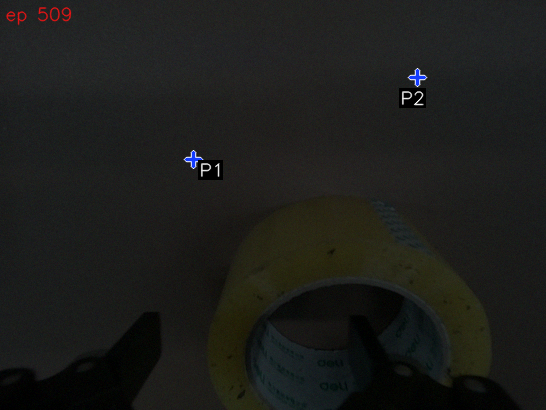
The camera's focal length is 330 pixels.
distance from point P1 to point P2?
0.103 metres
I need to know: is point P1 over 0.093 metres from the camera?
yes
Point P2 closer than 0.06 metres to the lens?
no
